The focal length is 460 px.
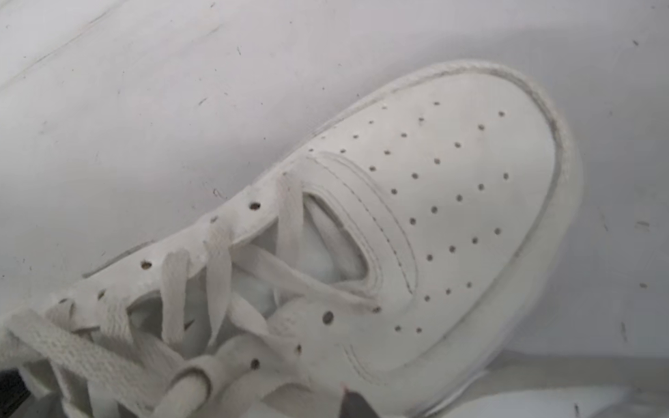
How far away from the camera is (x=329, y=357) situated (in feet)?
0.507

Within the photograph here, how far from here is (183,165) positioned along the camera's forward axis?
0.274m

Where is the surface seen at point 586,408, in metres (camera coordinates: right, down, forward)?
(0.083, 0.064, 0.204)

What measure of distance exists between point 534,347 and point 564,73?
11.1 cm

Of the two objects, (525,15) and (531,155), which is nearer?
(531,155)

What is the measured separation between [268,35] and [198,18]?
0.063m

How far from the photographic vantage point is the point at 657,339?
20.6 cm

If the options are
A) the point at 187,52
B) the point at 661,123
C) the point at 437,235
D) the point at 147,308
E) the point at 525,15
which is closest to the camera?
the point at 147,308

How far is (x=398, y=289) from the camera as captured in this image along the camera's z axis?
0.542ft

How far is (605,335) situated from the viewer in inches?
8.23

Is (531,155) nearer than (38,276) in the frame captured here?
Yes

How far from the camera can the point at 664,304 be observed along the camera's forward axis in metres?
0.208

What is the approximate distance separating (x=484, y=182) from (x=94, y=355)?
0.137 meters

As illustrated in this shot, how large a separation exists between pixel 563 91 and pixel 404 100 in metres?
0.086

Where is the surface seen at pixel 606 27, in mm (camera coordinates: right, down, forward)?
(114, -76, 238)

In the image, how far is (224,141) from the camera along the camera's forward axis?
271mm

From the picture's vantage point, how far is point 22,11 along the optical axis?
37.7 centimetres

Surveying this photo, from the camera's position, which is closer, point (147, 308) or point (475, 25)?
point (147, 308)

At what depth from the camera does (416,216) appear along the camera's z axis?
0.171m

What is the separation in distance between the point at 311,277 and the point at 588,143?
5.47 inches

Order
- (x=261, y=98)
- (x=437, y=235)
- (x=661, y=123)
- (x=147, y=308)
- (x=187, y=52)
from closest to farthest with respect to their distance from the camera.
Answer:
(x=147, y=308) → (x=437, y=235) → (x=661, y=123) → (x=261, y=98) → (x=187, y=52)

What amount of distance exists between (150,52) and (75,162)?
0.095m

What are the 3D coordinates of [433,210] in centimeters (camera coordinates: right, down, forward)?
(3.1, 0.0, 17.4)
